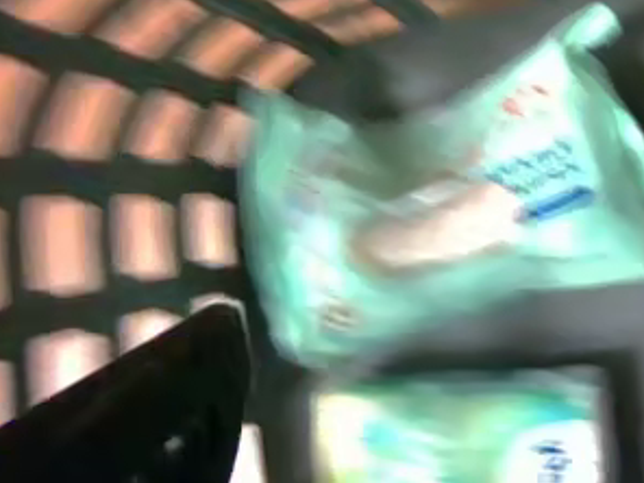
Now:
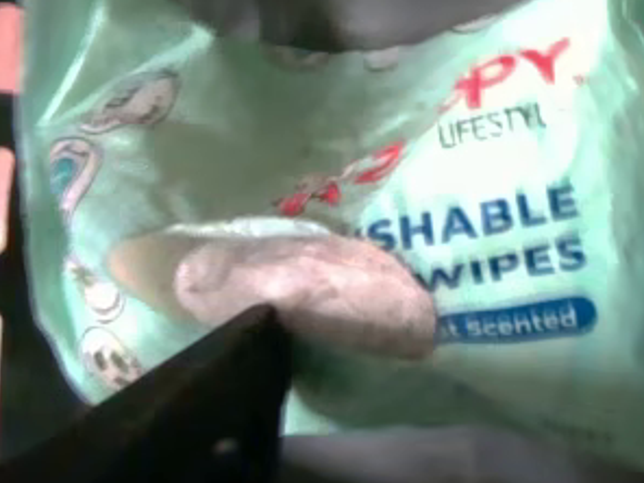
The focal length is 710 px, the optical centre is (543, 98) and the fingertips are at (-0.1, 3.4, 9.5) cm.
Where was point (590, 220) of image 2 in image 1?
[579, 152]
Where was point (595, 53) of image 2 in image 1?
[565, 80]
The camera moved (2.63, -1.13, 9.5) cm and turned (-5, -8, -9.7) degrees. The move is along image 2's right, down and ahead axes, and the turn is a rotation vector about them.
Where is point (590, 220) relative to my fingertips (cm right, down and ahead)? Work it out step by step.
In image 1: (579, 152)
Lens distortion: small
Without the rotation = (579, 152) rotated by (5, 8, 9.7) degrees = (675, 104)
Shift in y = 104 - 220 = -116 px
Pixels from centre = 104 - 98 = 6 px
Depth = (focal length * move down - pixels from centre * move ahead) / shift = (710 * (-1.13) - 6 * 9.5) / (-116) = (-802.3 - 57) / (-116) = -859.3 / (-116) = 7.4 cm
Right of the camera = (x - centre x) * depth / focal length = (590 - 543) * 7.4 / 710 = 0.5 cm
Down from the camera = (y - centre y) * depth / focal length = (220 - 98) * 7.4 / 710 = 1.3 cm
From the fingertips = (right, down, depth) - fingertips = (0.5, 1.3, 7.4) - (-0.1, 3.4, 9.5) = (0.6, -2.1, -2.1) cm
Is that point where the fingertips would close? no
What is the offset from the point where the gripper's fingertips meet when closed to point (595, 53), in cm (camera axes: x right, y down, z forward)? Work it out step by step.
In image 1: (565, 80)
Lens distortion: small
Without the rotation = (565, 80) rotated by (5, 8, 9.7) degrees = (673, 30)
Shift in x = 673 - 595 = 78 px
Pixels from centre = 673 - 543 = 130 px
Depth = (focal length * move right - pixels from centre * move ahead) / shift = (710 * 2.63 - 130 * 9.5) / 78 = (1867.3 - 1235) / 78 = 632.3 / 78 = 8.1 cm
Right of the camera = (x - centre x) * depth / focal length = (595 - 543) * 8.1 / 710 = 0.6 cm
Down from the camera = (y - centre y) * depth / focal length = (53 - 98) * 8.1 / 710 = -0.5 cm
From the fingertips = (right, down, depth) - fingertips = (0.6, -0.5, 8.1) - (-0.1, 3.4, 9.5) = (0.7, -3.9, -1.4) cm
Is that point where the fingertips would close? no
